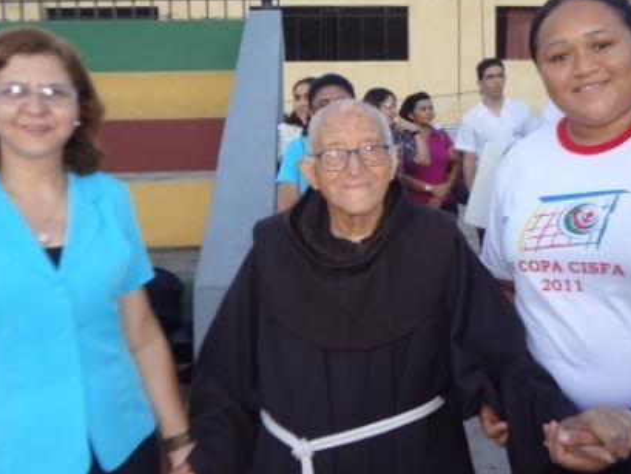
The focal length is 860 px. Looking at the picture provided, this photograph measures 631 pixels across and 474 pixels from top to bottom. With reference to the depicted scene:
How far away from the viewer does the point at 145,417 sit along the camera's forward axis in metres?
2.37

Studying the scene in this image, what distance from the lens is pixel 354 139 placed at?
2.26m

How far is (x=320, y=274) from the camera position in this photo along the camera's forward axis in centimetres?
217

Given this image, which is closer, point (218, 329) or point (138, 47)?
point (218, 329)

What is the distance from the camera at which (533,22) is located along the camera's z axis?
7.13ft

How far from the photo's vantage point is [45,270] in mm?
2105

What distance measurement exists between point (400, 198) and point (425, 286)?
0.25 meters

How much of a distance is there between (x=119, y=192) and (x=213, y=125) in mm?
4670

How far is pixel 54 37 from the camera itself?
2.23 meters

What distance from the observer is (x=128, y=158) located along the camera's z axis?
6.93m

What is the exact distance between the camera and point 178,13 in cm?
1705

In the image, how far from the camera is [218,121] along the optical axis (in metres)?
6.97

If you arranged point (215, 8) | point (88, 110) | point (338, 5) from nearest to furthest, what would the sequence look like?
point (88, 110)
point (215, 8)
point (338, 5)

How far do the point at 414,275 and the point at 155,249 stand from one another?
4.82 metres

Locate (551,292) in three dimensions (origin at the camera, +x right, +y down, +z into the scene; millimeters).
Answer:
(570, 135, 2048)

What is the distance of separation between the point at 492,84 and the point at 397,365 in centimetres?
474

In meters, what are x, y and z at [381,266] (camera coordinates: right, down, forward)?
(0.17, 0.07, 2.16)

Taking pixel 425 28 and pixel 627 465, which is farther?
pixel 425 28

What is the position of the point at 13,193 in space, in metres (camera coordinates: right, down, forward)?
(-0.76, -0.11, 2.20)

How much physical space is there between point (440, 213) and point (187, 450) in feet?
3.01

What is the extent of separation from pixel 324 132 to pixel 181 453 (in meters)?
0.95

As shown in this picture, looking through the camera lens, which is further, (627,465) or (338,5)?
(338,5)

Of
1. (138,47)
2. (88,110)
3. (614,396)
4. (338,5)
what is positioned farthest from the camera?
(338,5)
